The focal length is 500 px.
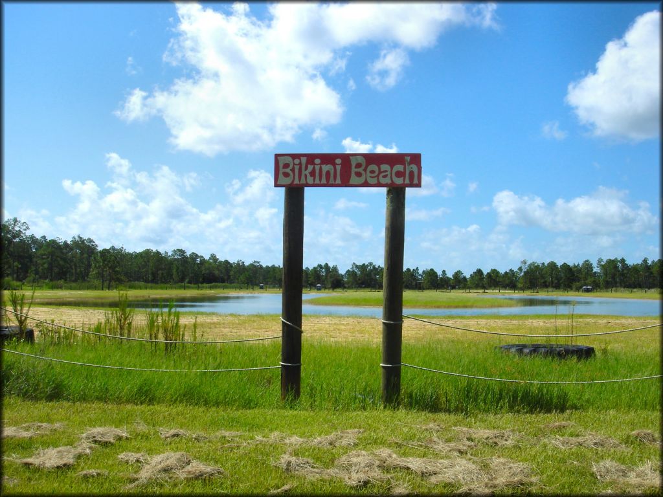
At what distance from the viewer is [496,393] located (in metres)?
6.43

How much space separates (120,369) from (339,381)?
121 inches

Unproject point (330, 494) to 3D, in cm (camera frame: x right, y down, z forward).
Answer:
(-1, 175, 358)

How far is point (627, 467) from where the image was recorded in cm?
411

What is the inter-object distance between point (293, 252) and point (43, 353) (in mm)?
4526

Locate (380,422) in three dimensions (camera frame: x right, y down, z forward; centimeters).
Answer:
(53, 188, 544)

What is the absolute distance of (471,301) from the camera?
61.2 meters

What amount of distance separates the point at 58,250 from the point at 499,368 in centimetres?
7892

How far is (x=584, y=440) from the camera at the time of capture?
4805mm

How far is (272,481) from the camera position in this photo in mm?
3713

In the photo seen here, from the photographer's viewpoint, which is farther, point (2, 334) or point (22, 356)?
point (2, 334)

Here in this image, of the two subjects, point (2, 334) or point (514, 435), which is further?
point (2, 334)

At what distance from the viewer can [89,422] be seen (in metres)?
5.21

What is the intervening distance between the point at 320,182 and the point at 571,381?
4634mm

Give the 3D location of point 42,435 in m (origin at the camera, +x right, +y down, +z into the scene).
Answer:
(-2.67, 1.73, 4.66)

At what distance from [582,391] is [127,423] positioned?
578cm

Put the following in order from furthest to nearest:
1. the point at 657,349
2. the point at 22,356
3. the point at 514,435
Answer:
the point at 657,349 > the point at 22,356 > the point at 514,435

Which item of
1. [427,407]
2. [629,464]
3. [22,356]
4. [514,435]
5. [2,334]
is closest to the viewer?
[629,464]

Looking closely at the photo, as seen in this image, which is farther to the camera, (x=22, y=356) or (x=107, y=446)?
(x=22, y=356)

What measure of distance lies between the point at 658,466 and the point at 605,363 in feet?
17.4

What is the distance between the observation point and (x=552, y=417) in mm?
5816

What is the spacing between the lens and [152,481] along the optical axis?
366 cm

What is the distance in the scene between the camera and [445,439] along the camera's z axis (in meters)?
4.88
